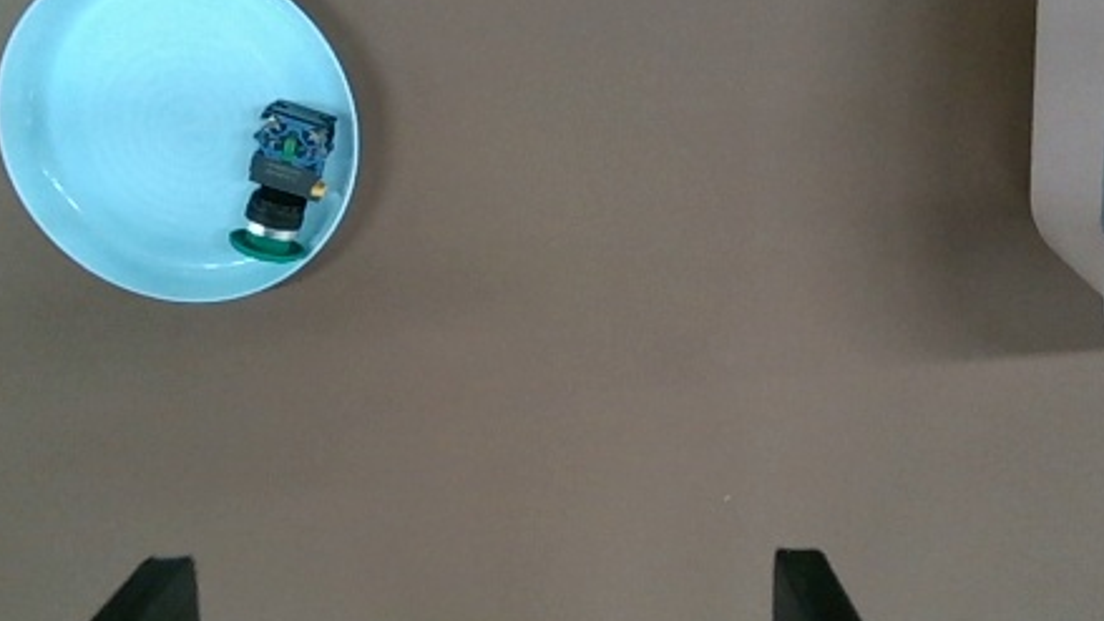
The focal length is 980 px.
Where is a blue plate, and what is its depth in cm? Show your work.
Position in the image: (139, 71)
Edge pixels: (58, 244), (294, 8)
Apparent size = √((294 − 58)² + (244 − 8)²) = 334 px
Real size ≈ 18.0 cm
Depth = focal length × real size / apparent size = 980 × 18.0 / 334 = 52.8 cm
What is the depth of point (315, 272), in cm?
53.5
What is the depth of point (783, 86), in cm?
50.6
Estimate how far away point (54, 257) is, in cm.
53.2
